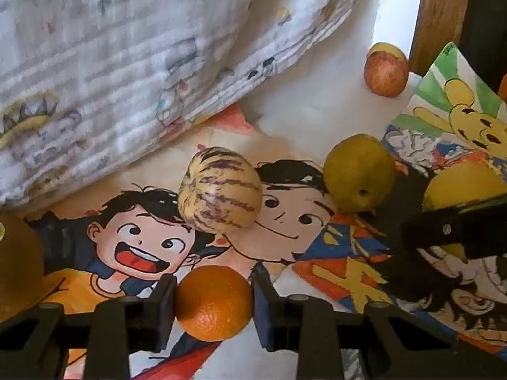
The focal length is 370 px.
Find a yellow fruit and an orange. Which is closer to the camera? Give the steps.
Yellow fruit: at (359, 171), depth: about 22.9 cm
Orange: at (214, 302), depth: about 13.2 cm
Depths: 13.2 < 22.9
Answer: orange
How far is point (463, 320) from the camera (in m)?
0.181
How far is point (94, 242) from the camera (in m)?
0.221
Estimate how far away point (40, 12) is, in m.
0.136
